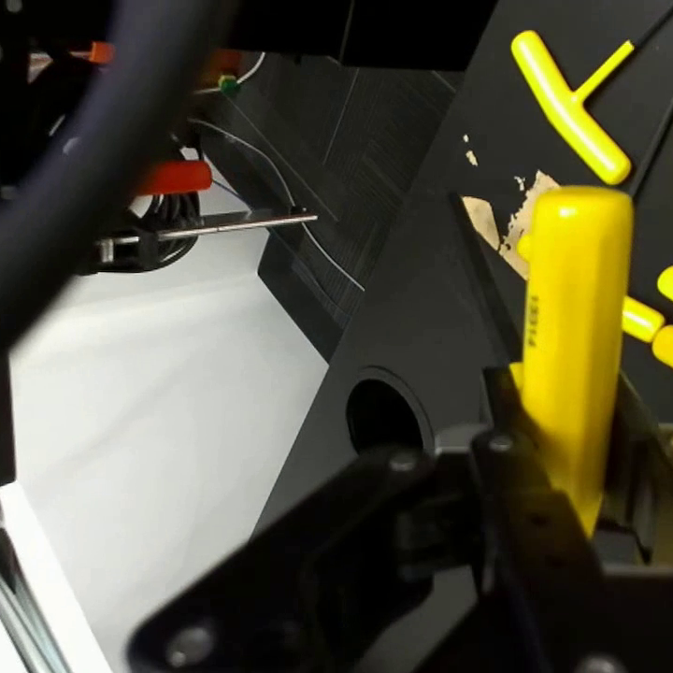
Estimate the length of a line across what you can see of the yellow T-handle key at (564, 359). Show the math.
Actual span ≈ 2.0 cm
Endpoints: (522, 356), (619, 364)
Span in the image = √((619 − 522)² + (364 − 356)²) = 97 px
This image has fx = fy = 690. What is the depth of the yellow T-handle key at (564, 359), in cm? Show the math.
Depth = focal length × actual span / span in the image = 690 × 2.0 / 97 = 14.2 cm
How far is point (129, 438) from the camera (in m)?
1.289
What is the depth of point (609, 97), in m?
0.290
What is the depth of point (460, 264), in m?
0.371
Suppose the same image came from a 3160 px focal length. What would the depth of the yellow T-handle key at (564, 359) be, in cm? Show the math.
Depth = focal length × actual span / span in the image = 3160 × 2.0 / 97 = 65.2 cm
